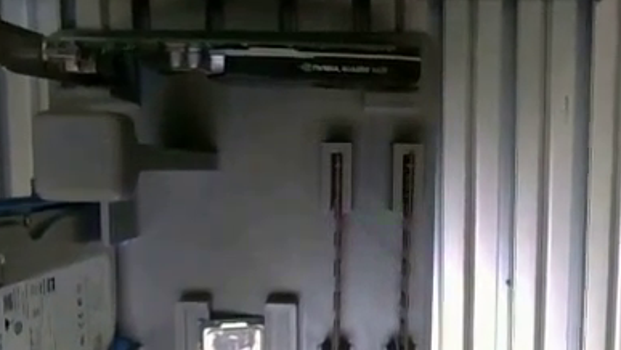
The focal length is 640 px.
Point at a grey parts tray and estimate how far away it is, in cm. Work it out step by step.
Position in the image: (231, 272)
Edges: (121, 249), (432, 255)
Span in pixels = sqrt((432 - 121)**2 + (255 - 249)**2) = 311 px
Actual span ~ 16.9 cm
Depth = focal length * actual span / span in pixels = 640 * 16.9 / 311 = 34.8 cm
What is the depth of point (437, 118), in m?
0.342
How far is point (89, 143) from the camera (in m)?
0.201
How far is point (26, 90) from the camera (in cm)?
34.1
